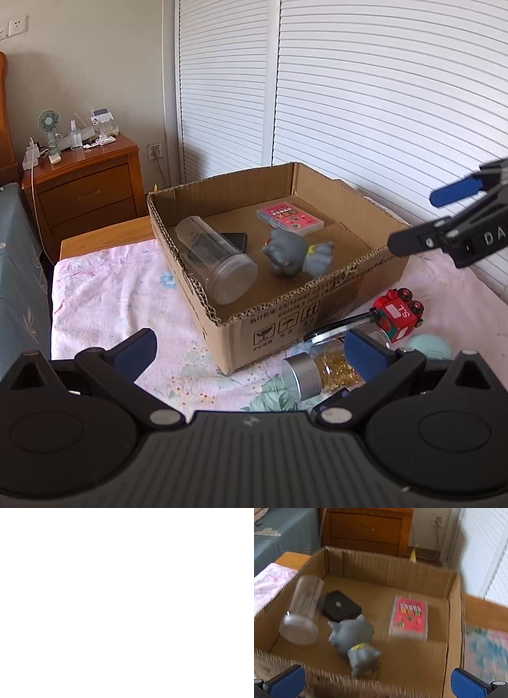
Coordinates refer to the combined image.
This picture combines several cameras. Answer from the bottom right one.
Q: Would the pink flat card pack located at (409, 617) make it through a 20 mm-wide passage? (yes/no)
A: no
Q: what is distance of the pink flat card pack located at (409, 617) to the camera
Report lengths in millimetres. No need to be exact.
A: 340 mm
